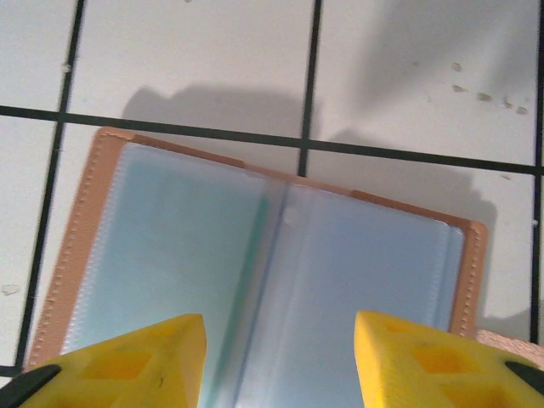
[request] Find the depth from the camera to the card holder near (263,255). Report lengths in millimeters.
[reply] 125 millimeters or so.
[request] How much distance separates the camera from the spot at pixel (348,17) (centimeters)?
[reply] Around 14 centimeters.
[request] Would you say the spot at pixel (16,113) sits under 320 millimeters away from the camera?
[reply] yes
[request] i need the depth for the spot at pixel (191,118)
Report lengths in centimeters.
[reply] Its depth is about 14 centimeters.
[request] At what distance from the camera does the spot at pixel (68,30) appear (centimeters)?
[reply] The camera is 14 centimeters from the spot at pixel (68,30).
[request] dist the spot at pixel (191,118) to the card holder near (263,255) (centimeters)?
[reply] ~6 centimeters
